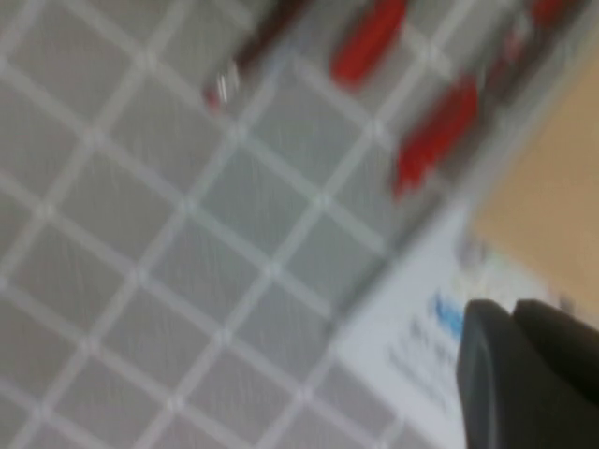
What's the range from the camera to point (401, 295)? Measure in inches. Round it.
It's roughly 10 in from the lens.
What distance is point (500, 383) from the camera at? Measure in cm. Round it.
Estimated at 7 cm.
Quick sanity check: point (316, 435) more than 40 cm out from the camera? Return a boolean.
false
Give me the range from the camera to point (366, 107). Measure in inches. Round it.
Its depth is about 10 in.
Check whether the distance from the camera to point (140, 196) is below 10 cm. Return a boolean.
false
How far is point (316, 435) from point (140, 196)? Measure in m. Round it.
Roughly 0.14 m in a straight line.
